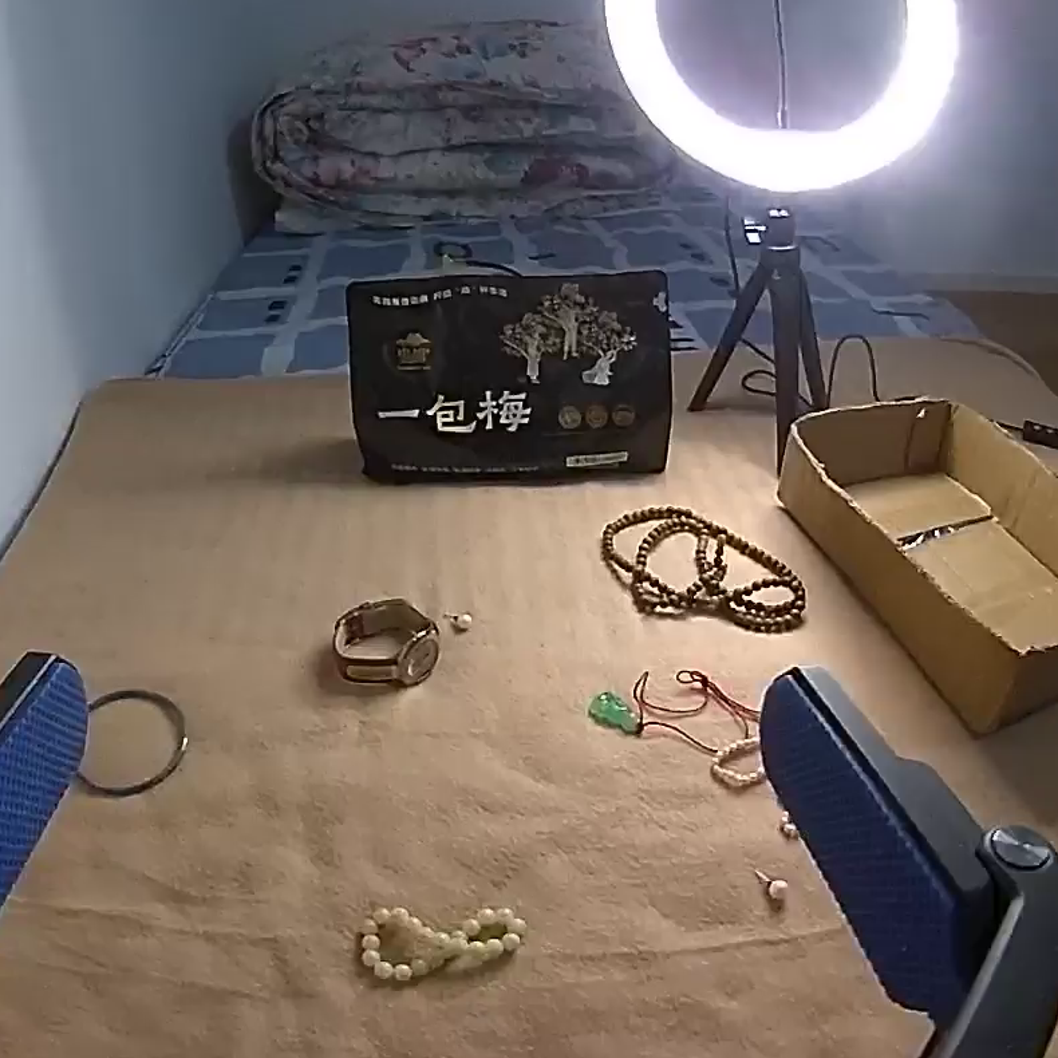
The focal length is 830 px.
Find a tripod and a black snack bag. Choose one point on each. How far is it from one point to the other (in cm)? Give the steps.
Tripod: at (781, 279), depth ≈ 58.4 cm
Black snack bag: at (476, 376), depth ≈ 60.5 cm
Offset in the image plane ≈ 24.9 cm
Depth offset = 60.5 - 58.4 = 2.1 cm
Straight-line distance = √(offset in the image plane² + depth offset²) = √(24.9² + 2.1²) = 25.0 cm
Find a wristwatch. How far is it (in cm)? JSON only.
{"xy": [409, 666], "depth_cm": 43.9}
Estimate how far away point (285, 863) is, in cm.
34.2
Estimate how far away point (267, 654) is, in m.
0.47
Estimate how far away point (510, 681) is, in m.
0.44
